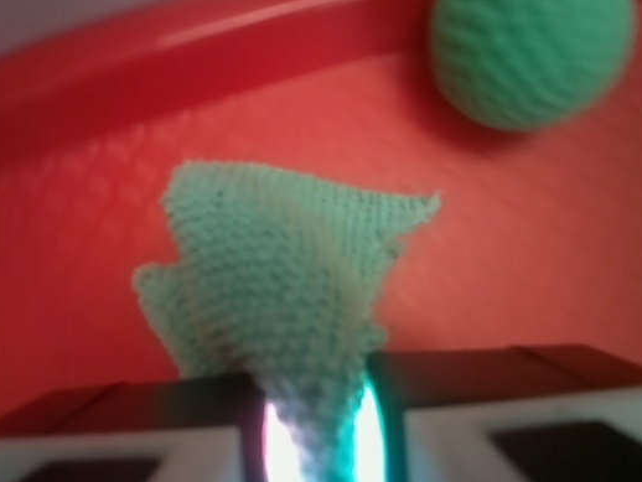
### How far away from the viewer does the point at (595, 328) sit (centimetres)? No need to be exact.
I'd say 10 centimetres.

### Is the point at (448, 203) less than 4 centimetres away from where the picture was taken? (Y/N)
N

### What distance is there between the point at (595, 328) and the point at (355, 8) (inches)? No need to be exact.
Approximately 4 inches.

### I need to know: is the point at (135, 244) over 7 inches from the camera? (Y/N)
N

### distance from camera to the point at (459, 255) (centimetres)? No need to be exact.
10 centimetres or so.

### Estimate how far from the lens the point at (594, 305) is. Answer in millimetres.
100 millimetres from the camera.

